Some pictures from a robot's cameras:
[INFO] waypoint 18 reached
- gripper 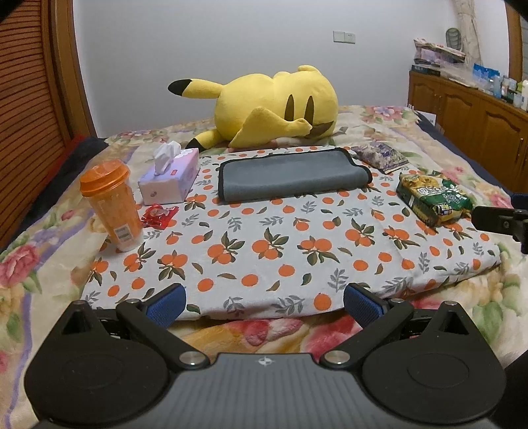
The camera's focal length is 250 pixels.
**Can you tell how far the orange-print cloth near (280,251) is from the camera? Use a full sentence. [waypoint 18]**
Looking through the camera, the orange-print cloth near (280,251) is about 34.3 cm away.

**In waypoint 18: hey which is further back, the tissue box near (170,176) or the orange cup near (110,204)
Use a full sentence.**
Of the tissue box near (170,176) and the orange cup near (110,204), the one sitting further away is the tissue box.

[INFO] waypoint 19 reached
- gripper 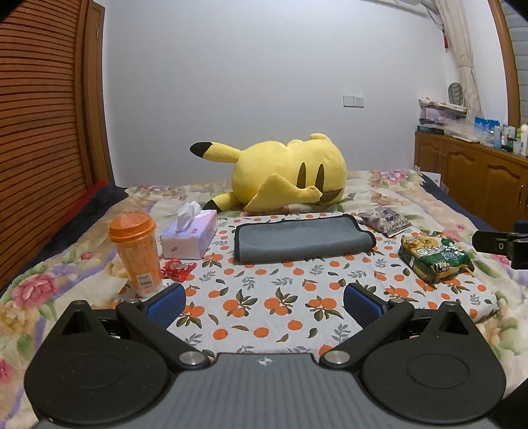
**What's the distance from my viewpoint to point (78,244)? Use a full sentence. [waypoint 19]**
In camera coordinates, point (78,244) has a depth of 53.9 cm.

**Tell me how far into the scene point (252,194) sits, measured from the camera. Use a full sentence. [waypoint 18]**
Relative to the camera, point (252,194) sits at a depth of 44.2 cm.

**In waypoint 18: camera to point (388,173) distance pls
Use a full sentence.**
Relative to the camera, point (388,173) sits at a depth of 51.5 cm.

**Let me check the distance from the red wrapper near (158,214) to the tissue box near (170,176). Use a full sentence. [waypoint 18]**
A string stretched from the red wrapper near (158,214) to the tissue box near (170,176) would measure 7.7 cm.

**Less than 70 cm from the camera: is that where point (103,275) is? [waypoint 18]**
Yes

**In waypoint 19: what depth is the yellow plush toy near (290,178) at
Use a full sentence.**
The z-distance from the camera to the yellow plush toy near (290,178) is 76.4 cm.

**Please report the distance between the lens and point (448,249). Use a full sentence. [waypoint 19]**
Along the camera's viewing axis, point (448,249) is 41.9 cm out.

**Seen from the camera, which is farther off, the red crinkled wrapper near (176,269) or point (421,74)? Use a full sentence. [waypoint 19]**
Comparing the red crinkled wrapper near (176,269) with point (421,74), the object at greater depth is point (421,74).

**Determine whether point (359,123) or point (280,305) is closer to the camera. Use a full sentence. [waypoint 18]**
Out of point (359,123) and point (280,305), closest to the camera is point (280,305).

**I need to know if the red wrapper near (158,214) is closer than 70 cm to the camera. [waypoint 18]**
Yes

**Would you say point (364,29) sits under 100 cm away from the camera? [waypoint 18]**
No

